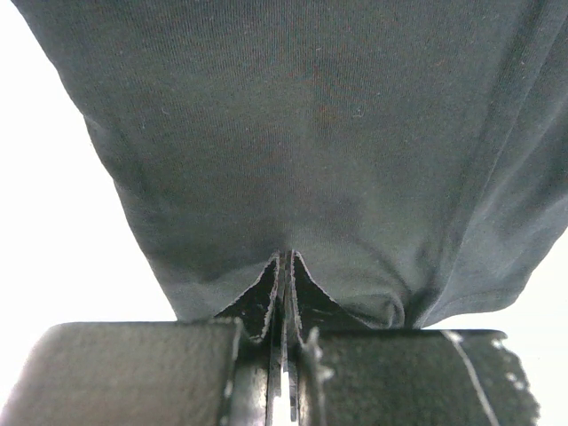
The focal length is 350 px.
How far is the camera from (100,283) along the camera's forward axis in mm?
152

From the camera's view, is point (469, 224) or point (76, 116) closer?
point (76, 116)

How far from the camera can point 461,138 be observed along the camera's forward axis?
0.132 meters

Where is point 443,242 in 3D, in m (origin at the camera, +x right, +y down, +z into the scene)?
(0.078, 0.014, 0.175)

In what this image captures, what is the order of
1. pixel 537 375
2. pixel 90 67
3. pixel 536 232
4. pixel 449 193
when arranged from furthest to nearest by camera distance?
pixel 537 375 > pixel 536 232 > pixel 449 193 > pixel 90 67

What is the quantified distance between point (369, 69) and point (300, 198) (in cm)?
5.1

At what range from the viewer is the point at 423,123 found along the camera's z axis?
123 millimetres

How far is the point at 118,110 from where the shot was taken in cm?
9.3

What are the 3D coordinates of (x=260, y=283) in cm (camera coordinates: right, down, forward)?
(-0.9, 2.1, 10.4)

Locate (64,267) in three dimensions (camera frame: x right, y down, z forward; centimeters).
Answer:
(-9.2, 2.2, 14.0)

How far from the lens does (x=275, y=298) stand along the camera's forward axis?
0.308 feet

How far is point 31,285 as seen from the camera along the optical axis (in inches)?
5.62

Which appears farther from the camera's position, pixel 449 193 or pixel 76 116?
pixel 449 193

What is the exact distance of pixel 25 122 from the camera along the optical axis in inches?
3.84

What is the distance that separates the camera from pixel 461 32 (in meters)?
0.102

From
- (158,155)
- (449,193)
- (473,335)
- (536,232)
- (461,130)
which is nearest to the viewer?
(473,335)

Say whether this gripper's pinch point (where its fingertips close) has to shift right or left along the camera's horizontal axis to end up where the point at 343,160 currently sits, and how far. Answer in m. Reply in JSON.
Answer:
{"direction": "right", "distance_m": 0.021}

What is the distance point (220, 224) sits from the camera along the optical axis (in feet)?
0.428

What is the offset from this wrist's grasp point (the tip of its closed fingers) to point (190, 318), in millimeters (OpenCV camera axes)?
(-47, 33, 23)

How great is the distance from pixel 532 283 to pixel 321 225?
0.215 meters

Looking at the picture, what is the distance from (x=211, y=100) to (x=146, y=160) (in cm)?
2.8

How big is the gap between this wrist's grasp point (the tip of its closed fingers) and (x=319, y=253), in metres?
0.019

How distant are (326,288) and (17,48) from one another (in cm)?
15.0

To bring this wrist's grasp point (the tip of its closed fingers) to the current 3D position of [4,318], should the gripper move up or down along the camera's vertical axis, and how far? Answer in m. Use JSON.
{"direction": "down", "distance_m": 0.028}

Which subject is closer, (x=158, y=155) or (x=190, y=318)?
(x=158, y=155)

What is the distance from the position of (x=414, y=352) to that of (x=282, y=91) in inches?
3.37

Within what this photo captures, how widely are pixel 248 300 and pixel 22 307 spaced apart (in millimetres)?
124
